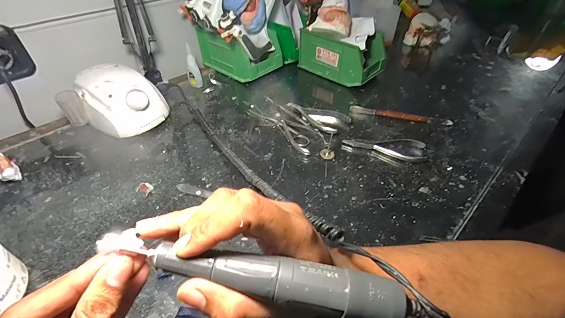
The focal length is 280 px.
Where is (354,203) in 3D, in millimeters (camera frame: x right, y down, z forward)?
(94, 58, 372)

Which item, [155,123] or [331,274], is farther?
[155,123]

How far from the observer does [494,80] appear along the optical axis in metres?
0.616

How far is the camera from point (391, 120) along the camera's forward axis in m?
0.497

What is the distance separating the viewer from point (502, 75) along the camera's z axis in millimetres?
635

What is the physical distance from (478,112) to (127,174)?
0.612 metres

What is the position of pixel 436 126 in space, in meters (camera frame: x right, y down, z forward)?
(0.268, -0.056, 0.491)

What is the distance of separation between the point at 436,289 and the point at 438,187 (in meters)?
0.198

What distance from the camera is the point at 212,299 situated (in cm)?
15.3

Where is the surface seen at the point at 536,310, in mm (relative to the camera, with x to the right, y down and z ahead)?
(202, 120, 225)

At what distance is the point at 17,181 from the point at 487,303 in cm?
56.5

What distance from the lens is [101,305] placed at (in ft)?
0.502

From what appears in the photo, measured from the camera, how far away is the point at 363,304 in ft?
0.506

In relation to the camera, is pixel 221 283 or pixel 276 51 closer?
pixel 221 283

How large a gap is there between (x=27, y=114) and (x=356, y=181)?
1.847 ft

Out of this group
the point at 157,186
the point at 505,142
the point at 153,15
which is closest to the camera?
the point at 157,186

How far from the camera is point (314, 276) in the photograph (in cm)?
15.9

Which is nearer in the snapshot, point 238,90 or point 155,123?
point 155,123

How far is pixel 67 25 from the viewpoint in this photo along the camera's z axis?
475 millimetres

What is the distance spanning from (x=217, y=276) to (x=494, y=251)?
0.811ft

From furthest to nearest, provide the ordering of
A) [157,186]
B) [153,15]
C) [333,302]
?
[153,15] → [157,186] → [333,302]

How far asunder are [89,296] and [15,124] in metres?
0.519

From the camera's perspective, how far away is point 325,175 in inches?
16.06
